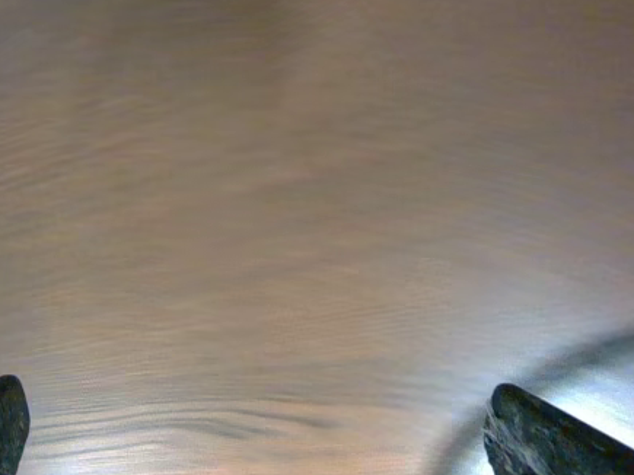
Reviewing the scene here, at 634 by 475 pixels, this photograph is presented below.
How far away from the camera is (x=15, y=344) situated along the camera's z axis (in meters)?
0.286

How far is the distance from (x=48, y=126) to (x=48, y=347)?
138 mm

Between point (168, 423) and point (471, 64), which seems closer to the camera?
point (471, 64)

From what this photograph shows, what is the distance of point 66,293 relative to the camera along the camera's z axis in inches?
10.86

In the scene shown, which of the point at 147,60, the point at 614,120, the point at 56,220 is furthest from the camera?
the point at 56,220

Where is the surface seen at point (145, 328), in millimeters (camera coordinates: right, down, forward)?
(-102, 54, 270)

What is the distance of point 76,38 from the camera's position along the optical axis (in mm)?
255

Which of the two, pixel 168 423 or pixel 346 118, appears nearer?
pixel 346 118

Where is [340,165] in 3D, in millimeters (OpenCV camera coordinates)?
(11, -36, 242)

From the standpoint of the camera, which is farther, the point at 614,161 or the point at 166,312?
the point at 166,312

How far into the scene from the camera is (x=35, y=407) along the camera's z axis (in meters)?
0.290

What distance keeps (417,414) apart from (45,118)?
26.8cm

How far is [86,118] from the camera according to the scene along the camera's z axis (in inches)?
10.23

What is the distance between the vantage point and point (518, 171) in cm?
23.0

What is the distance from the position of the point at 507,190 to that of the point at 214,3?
0.173m

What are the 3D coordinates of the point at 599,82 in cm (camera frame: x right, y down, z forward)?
(12.3, -6.8, 22.1)

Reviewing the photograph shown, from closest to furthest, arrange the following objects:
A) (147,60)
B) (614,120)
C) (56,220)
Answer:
(614,120) < (147,60) < (56,220)

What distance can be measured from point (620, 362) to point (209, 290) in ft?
0.665

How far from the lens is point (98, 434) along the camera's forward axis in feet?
0.933

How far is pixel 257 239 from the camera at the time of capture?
0.253 m

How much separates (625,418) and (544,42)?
0.580 ft

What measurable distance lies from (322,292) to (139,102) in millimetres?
145

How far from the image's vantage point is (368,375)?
253mm
